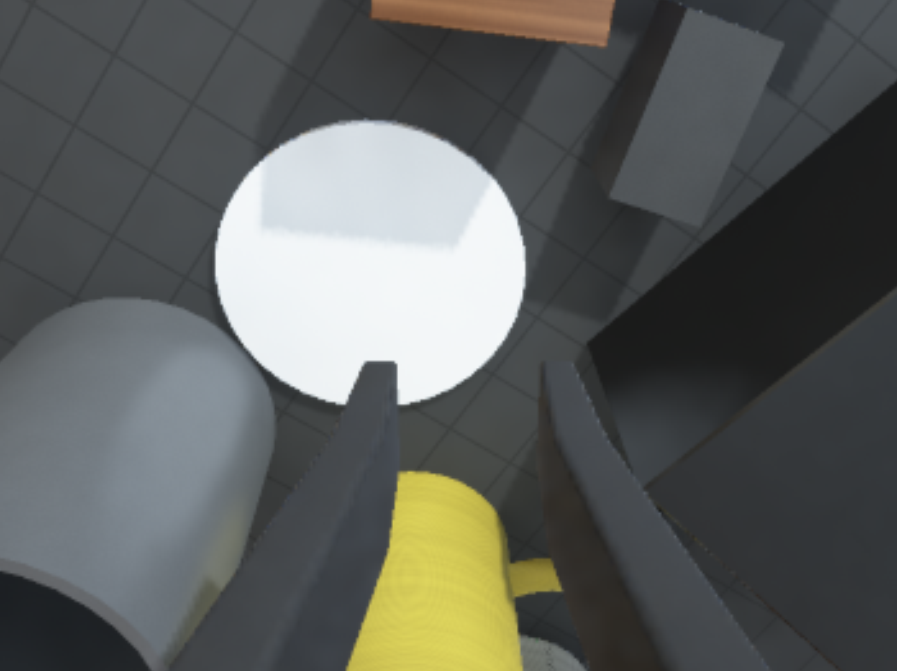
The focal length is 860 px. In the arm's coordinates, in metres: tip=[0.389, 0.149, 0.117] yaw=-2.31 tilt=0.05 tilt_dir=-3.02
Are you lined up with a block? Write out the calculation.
Block: at (683, 111)
Spot straight below the gripper: (451, 189)
Error right in the picture ≈ 0.058 m
Error up in the picture ≈ 0.027 m
Picture right, in the arm's axes = (cos(yaw), sin(yaw)) = (cos(-2.31), sin(-2.31)) = (-0.674, -0.739)
Picture up, in the arm's axes = (-sin(yaw), cos(yaw)) = (0.739, -0.674)
Move = error right × picture right + error up × picture up = 0.058 × (-0.674, -0.739) + 0.027 × (0.739, -0.674) = (-0.019, -0.061) m
New position = tip + move = (0.389, 0.149) + (-0.019, -0.061) = (0.370, 0.088) m
Length of the move = √((-0.019)² + (-0.061)²) = 0.064 m
Lined up (within 0.02 m)? 0.064 ≥ 0.02, so no
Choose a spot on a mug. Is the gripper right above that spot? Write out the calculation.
Mug: at (447, 651)
Spot straight below the gripper: (451, 189)
Error right in the picture ≈ -0.003 m
Error up in the picture ≈ -0.100 m
Picture right, in the arm's axes = (cos(yaw), sin(yaw)) = (cos(-2.31), sin(-2.31)) = (-0.674, -0.739)
Picture up, in the arm's axes = (-sin(yaw), cos(yaw)) = (0.739, -0.674)
Move = error right × picture right + error up × picture up = -0.003 × (-0.674, -0.739) + (-0.100) × (0.739, -0.674) = (-0.072, 0.070) m
New position = tip + move = (0.389, 0.149) + (-0.072, 0.070) = (0.317, 0.219) m
Length of the move = √((-0.072)² + 0.070²) = 0.100 m
Lined up (within 0.02 m)? 0.100 ≥ 0.02, so no
